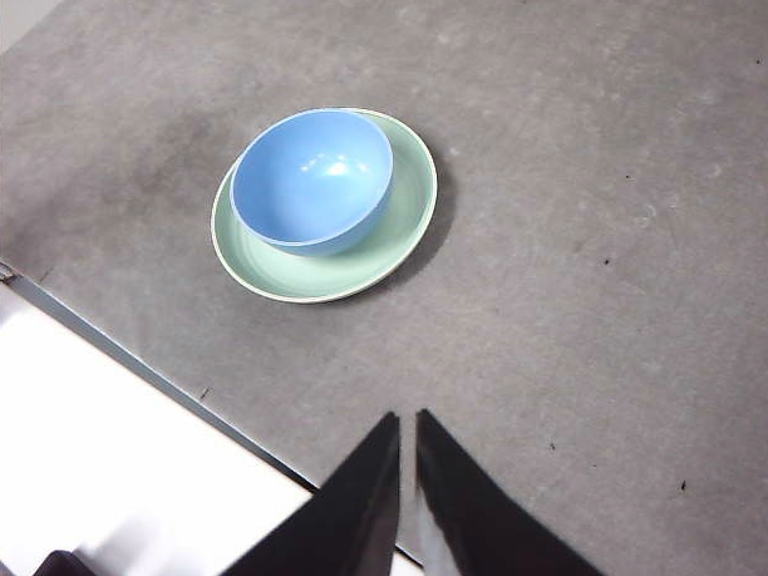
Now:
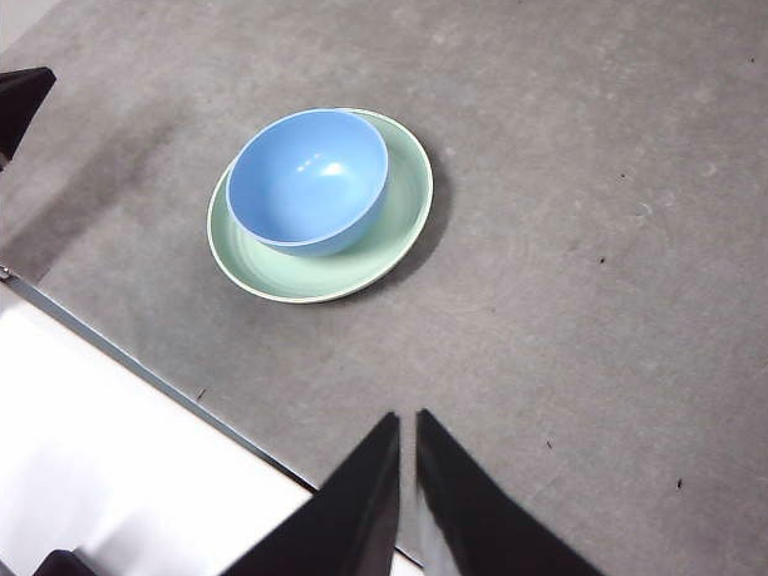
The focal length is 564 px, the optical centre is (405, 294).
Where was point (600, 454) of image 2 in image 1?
[604, 456]
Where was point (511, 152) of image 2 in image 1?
[515, 153]
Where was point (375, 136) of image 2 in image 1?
[380, 136]
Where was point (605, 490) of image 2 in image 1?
[609, 491]
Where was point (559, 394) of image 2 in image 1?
[562, 395]
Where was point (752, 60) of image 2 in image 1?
[757, 62]
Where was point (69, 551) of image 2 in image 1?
[69, 551]
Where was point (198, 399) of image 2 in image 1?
[201, 398]
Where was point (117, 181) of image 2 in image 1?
[121, 180]
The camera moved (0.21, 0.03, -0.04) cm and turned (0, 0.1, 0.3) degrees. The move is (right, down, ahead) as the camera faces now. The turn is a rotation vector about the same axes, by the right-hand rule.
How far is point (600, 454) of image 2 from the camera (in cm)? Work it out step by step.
Same point in image 1: (604, 456)
Lens distortion: small
With the camera's turn undone = (604, 456) rotated by (0, -0.1, -0.3) degrees = (604, 455)
Disparity in x = 604 - 600 = 4 px, too small to triangulate
Estimated depth ~ 37.4 cm
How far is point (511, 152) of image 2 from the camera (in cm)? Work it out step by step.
Same point in image 1: (515, 153)
Lens distortion: small
With the camera's turn undone = (515, 153) rotated by (0, -0.1, -0.3) degrees = (513, 152)
Disparity in x = 513 - 511 = 2 px, too small to triangulate
Estimated depth ~ 49.6 cm
